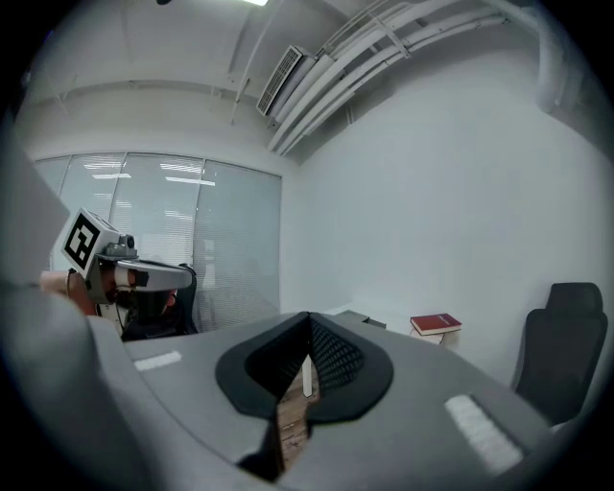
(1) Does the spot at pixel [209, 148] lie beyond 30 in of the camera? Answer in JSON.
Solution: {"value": true}
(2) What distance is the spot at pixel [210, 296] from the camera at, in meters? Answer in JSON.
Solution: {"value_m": 1.442}
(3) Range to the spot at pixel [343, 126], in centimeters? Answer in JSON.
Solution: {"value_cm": 137.7}
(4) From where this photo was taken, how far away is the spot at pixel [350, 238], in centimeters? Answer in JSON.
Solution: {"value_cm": 131.4}
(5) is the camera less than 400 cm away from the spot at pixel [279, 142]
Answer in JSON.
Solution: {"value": true}
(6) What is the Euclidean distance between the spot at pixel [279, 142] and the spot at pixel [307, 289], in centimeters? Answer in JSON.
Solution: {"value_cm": 208.2}
